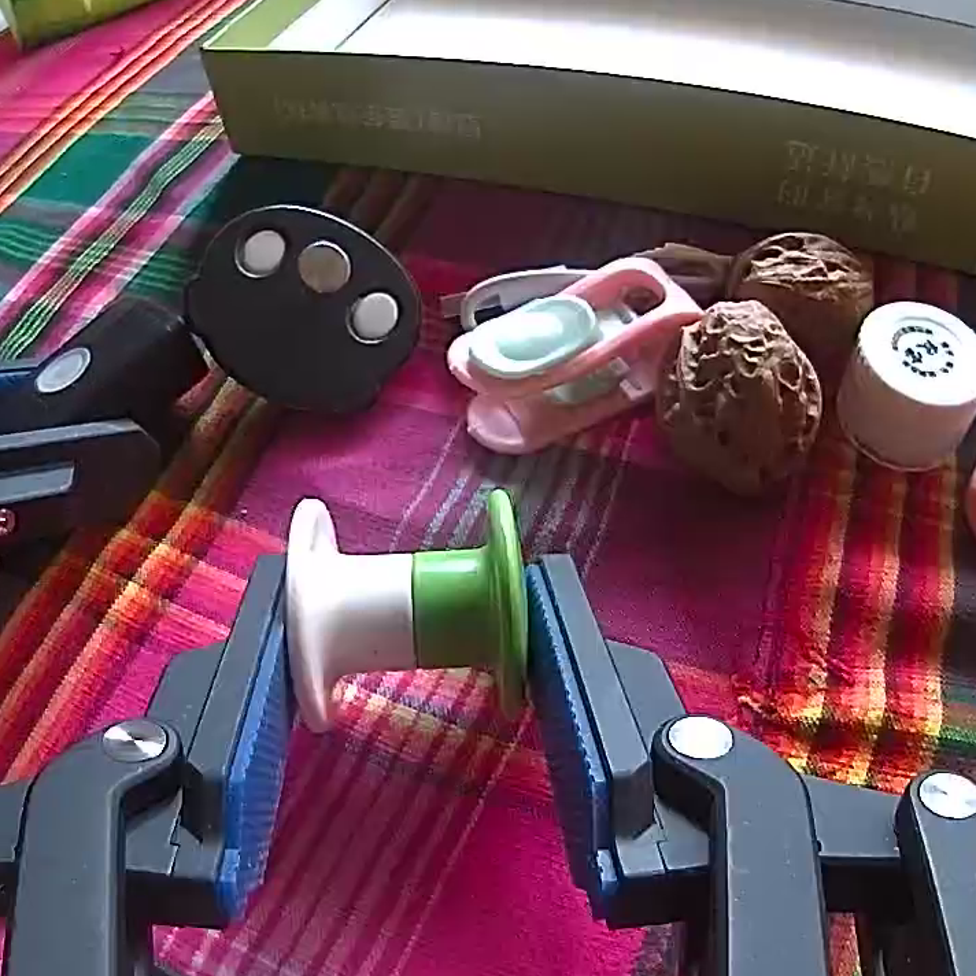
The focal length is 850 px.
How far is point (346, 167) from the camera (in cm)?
22.6
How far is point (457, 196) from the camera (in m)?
0.209
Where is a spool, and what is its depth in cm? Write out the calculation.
Pixel: (437, 607)
Opposite edges: (286, 617), (526, 598)
Size in pixels = √((526 − 286)² + (617 − 598)²) = 241 px
Actual size ≈ 3.0 cm
Depth = focal length × actual size / size in pixels = 850 × 3.0 / 241 = 10.6 cm
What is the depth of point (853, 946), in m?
0.086
